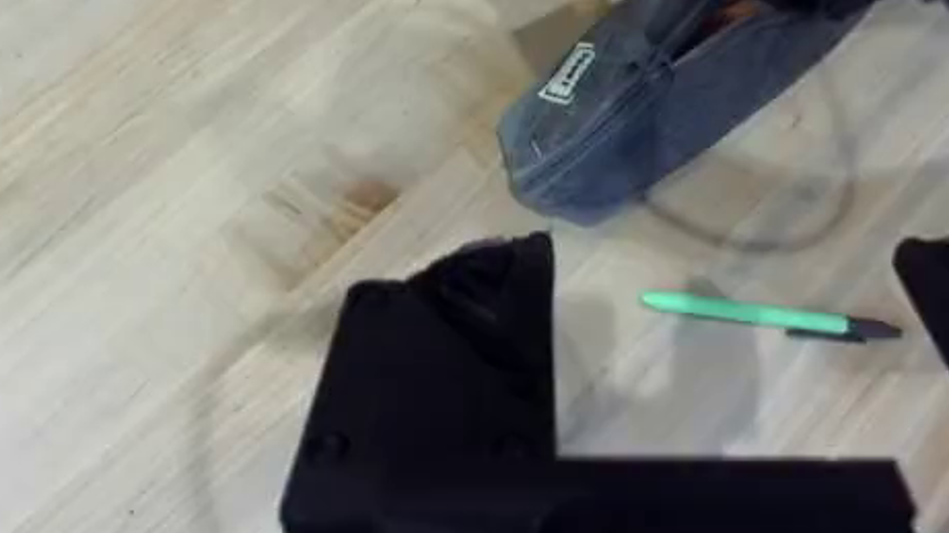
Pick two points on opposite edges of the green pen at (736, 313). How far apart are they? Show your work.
Real size ≈ 14.5 cm
Edge pixels: (642, 300), (899, 336)
Apparent size = √((899 − 642)² + (336 − 300)²) = 260 px
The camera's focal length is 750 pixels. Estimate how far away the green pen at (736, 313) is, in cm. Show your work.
Depth = focal length × real size ÷ apparent size = 750 × 14.5 ÷ 260 = 41.8 cm
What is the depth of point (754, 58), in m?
0.360
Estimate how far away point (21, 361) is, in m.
0.345
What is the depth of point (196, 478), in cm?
34.6
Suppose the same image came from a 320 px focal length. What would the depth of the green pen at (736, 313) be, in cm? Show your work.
Depth = focal length × real size ÷ apparent size = 320 × 14.5 ÷ 260 = 17.8 cm
